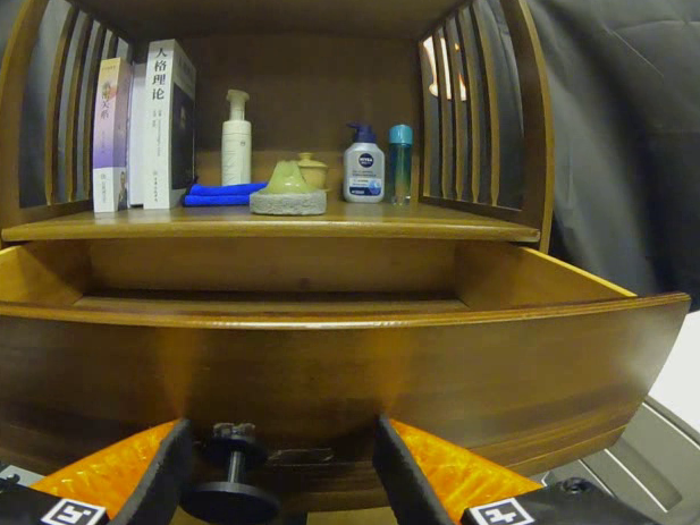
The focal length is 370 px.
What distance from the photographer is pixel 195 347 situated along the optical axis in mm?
114

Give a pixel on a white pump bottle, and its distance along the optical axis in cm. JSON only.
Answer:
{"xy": [237, 141], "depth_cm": 48.3}

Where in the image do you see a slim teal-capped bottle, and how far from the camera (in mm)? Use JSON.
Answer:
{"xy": [402, 164], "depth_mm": 547}

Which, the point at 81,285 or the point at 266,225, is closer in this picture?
the point at 266,225

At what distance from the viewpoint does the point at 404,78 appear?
59.5 cm

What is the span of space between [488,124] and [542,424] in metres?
0.381

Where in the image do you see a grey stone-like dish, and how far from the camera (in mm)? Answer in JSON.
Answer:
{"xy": [288, 193], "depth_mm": 325}

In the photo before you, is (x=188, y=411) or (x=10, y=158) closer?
(x=188, y=411)

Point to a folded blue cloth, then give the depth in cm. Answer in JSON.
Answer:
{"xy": [219, 191], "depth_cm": 44.1}

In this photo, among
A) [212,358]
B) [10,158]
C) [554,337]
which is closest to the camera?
[212,358]

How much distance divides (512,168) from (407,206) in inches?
6.18

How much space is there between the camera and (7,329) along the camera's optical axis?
9.9 centimetres

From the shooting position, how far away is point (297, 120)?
1.923 ft

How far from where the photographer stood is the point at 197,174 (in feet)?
1.869

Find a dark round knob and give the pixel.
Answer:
(232, 491)

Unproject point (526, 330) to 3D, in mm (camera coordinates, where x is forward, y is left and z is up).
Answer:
(136, -72, -30)

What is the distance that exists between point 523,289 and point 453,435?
21.1 cm

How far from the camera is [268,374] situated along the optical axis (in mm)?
121

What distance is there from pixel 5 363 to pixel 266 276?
347 mm

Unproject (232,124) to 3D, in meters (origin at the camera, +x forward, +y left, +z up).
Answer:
(0.479, 0.161, 0.230)

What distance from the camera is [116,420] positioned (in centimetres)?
11.5

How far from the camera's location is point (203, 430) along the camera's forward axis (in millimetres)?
123
